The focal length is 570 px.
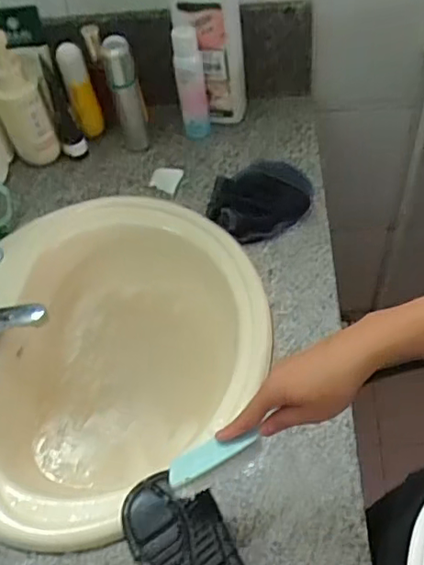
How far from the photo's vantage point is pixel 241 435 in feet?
1.645

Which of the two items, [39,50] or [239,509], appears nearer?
[239,509]

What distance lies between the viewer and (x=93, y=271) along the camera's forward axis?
89.6 cm

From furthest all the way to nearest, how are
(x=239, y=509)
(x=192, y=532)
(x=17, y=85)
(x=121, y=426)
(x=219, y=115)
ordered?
(x=219, y=115) → (x=17, y=85) → (x=121, y=426) → (x=239, y=509) → (x=192, y=532)

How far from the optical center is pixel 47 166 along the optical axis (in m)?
0.990

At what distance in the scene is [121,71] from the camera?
89.6 cm

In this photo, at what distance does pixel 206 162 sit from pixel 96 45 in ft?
0.743

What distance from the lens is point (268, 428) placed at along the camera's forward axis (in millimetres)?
487

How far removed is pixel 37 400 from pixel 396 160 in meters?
0.887

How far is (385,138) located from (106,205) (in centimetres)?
59.6

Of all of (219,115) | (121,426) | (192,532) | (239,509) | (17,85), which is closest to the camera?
(192,532)

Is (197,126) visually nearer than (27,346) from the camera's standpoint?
No

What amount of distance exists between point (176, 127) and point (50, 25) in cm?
23.0

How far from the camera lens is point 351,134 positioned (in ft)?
3.732

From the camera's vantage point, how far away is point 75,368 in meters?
0.797

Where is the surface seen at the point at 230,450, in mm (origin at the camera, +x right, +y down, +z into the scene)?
(17, 154, 506)

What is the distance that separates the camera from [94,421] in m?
0.749

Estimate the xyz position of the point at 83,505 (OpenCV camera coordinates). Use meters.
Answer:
(-0.142, 0.245, 0.606)

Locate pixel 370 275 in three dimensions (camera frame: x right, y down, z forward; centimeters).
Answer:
(38.0, -1.4, 136.2)

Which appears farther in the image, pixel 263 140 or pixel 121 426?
pixel 263 140

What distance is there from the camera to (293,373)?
46.7cm

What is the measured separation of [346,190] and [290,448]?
759 mm

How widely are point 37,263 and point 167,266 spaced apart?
7.67 inches
